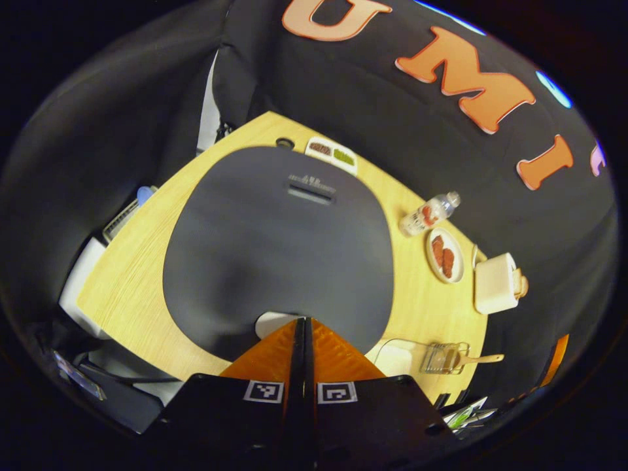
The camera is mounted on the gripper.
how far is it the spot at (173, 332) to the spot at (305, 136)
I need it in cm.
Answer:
72.8 centimetres
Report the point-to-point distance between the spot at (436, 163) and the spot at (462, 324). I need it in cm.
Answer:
62.3 centimetres
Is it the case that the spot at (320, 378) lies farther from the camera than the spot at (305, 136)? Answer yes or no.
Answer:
No
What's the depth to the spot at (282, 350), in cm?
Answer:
9.7 centimetres
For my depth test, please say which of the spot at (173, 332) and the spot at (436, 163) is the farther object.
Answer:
The spot at (436, 163)
